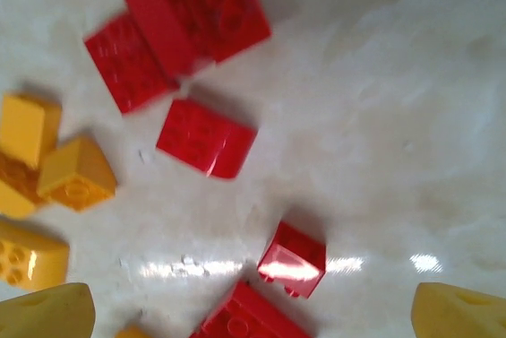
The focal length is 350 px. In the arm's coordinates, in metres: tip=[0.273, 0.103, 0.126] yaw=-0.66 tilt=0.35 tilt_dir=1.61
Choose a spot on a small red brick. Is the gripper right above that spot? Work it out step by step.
Small red brick: pixel (292, 258)
Where the gripper would land: (297, 191)
Gap right in the image ~ 0.001 m
Gap up in the image ~ -0.027 m
Image right, in the arm's axes = (cos(yaw), sin(yaw)) = (cos(-0.66), sin(-0.66)) = (0.790, -0.613)
Image up, in the arm's axes = (-sin(yaw), cos(yaw)) = (0.613, 0.790)
Move = gap right * image right + gap up * image up = 0.001 * (0.790, -0.613) + (-0.027) * (0.613, 0.790) = (-0.016, -0.022) m
Target = tip + move = (0.273, 0.103) + (-0.016, -0.022) = (0.257, 0.081) m
Distance to move = sqrt((-0.016)**2 + (-0.022)**2) = 0.027 m
Lined up (within 0.02 m)? 0.027 >= 0.02, so no
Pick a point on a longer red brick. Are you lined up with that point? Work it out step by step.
Longer red brick: pixel (255, 336)
Where the gripper would land: (297, 191)
Gap right in the image ~ -0.021 m
Gap up in the image ~ -0.084 m
Image right, in the arm's axes = (cos(yaw), sin(yaw)) = (cos(-0.66), sin(-0.66)) = (0.790, -0.613)
Image up, in the arm's axes = (-sin(yaw), cos(yaw)) = (0.613, 0.790)
Move = gap right * image right + gap up * image up = -0.021 * (0.790, -0.613) + (-0.084) * (0.613, 0.790) = (-0.068, -0.053) m
Target = tip + move = (0.273, 0.103) + (-0.068, -0.053) = (0.205, 0.050) m
Distance to move = sqrt((-0.068)**2 + (-0.053)**2) = 0.086 m
Lined up (within 0.02 m)? 0.086 >= 0.02, so no
